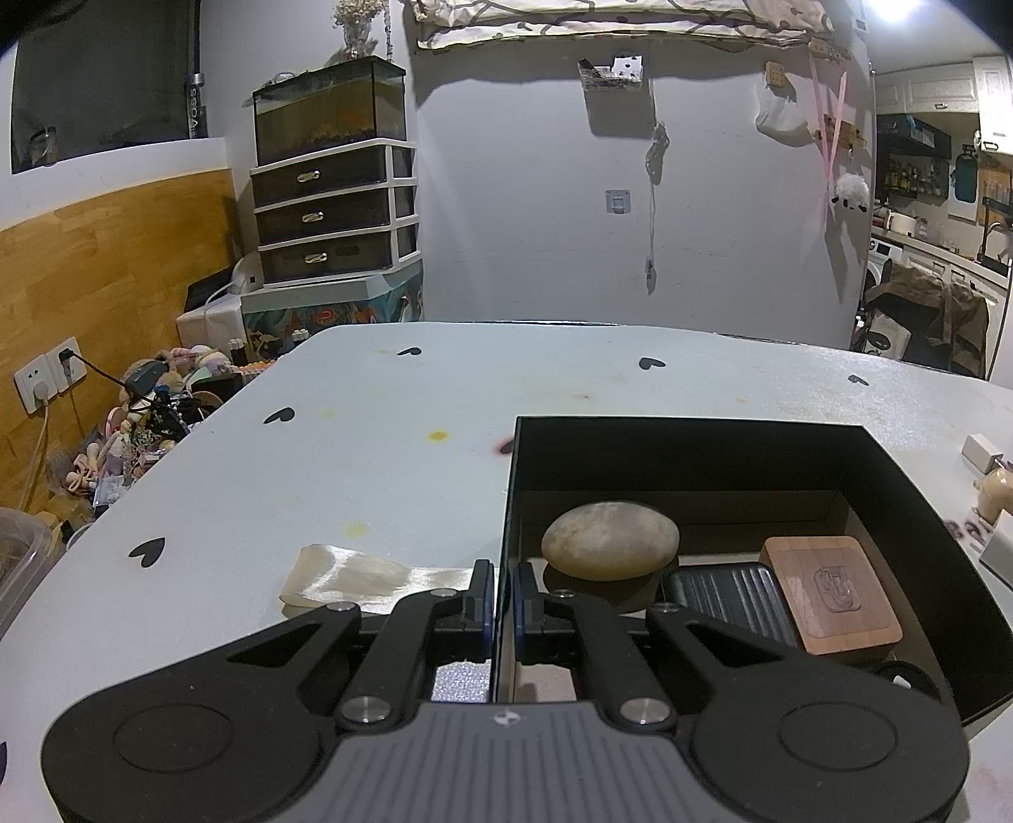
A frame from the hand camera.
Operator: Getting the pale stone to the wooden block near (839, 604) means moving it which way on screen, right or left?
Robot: right
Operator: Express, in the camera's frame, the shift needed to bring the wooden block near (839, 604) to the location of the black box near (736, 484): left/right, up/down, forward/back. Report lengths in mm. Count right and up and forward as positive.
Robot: (-32, 54, 58)
